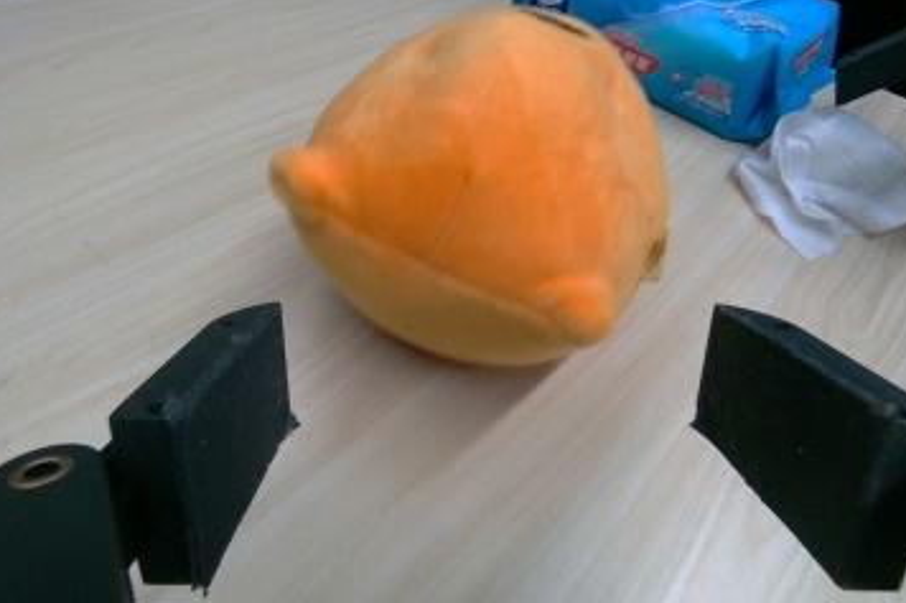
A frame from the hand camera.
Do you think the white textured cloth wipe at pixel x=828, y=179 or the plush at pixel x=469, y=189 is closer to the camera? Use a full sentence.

Checking the white textured cloth wipe at pixel x=828, y=179 against the plush at pixel x=469, y=189, the one with less depth is the plush.

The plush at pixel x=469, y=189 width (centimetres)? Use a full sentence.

To fit around the plush at pixel x=469, y=189, the fingers should spread 11.9 cm.

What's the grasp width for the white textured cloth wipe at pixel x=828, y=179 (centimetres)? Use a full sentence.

To grasp the white textured cloth wipe at pixel x=828, y=179, the gripper must open about 7.9 cm.

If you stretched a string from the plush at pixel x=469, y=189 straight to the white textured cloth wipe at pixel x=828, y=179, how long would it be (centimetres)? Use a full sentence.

Measured point to point, the plush at pixel x=469, y=189 and the white textured cloth wipe at pixel x=828, y=179 are 26.0 cm apart.

